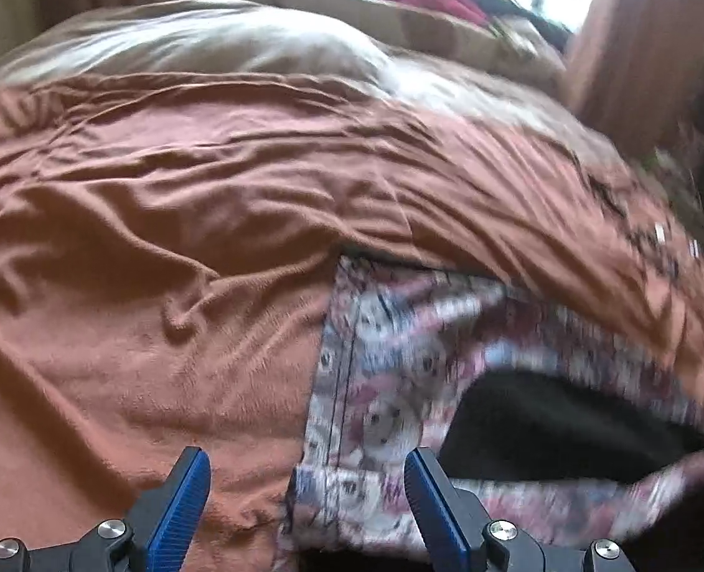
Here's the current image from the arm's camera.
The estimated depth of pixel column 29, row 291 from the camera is 8 inches.
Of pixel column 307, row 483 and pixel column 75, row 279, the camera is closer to pixel column 307, row 483.
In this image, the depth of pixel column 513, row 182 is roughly 16 inches.
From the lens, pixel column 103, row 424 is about 6 inches away.
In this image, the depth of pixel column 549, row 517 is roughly 6 inches.
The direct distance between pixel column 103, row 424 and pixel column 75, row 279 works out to 4 inches.
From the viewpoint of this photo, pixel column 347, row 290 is 10 inches away.
